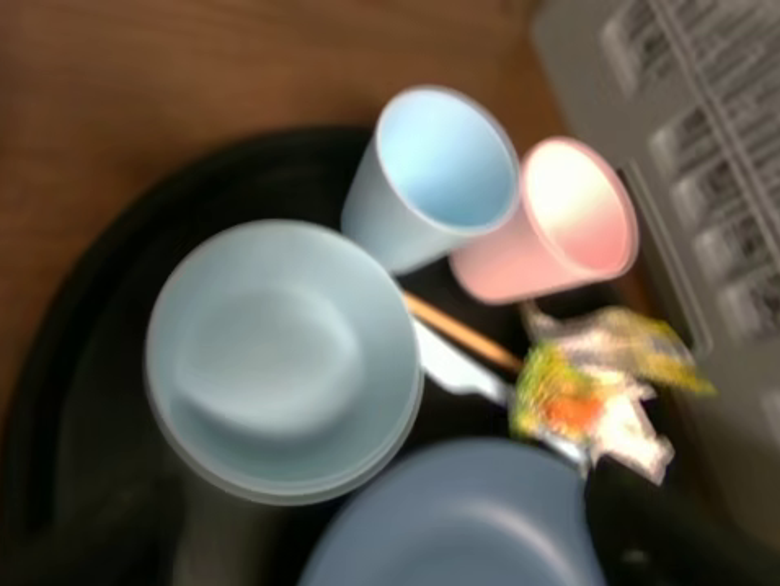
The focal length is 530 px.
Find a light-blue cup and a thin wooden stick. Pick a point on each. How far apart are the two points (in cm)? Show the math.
Light-blue cup: at (434, 188), depth ≈ 29.9 cm
Thin wooden stick: at (477, 343), depth ≈ 31.8 cm
Difference across the image ≈ 9.3 cm
Depth difference = 31.8 - 29.9 = 1.9 cm
Distance = √(difference across the image² + depth difference²) = √(9.3² + 1.9²) = 9.5 cm
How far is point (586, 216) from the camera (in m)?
0.295
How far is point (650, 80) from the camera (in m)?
0.370
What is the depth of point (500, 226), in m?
0.268
